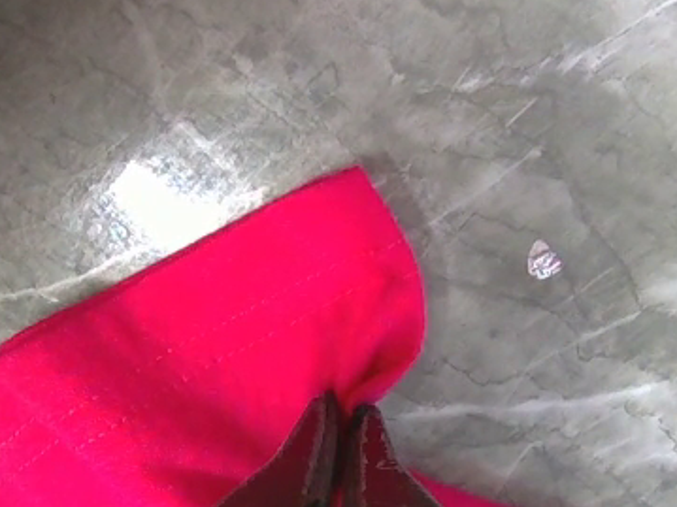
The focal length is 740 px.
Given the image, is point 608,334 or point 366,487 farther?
point 608,334

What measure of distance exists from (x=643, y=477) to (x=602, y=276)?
46 millimetres

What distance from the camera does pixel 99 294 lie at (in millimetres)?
148

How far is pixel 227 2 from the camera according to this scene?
13.3 centimetres

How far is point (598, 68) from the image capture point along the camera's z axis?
12.9 cm

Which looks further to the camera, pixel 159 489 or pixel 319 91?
pixel 159 489

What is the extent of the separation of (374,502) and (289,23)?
8.3cm

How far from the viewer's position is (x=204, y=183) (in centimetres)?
14.1

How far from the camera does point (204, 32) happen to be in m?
0.13

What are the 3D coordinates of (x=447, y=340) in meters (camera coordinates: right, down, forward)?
(0.022, 0.017, 0.145)

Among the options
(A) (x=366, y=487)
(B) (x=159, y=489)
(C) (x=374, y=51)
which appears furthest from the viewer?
(B) (x=159, y=489)

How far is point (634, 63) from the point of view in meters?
0.13

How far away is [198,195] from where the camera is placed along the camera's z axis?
0.14 m

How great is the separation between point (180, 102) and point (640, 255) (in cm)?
8.9

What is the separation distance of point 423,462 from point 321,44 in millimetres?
85

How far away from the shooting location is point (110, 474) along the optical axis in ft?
0.51

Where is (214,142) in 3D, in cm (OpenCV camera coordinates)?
(-2.2, -2.0, 13.9)

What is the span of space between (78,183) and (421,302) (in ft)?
0.22

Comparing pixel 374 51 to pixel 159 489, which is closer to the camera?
pixel 374 51

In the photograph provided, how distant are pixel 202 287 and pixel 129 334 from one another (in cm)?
1.9

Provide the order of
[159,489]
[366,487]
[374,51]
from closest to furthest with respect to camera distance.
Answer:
1. [366,487]
2. [374,51]
3. [159,489]

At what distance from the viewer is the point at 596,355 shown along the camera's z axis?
0.14 m

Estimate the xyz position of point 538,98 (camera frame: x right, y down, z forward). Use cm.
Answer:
(3.5, -2.7, 13.2)
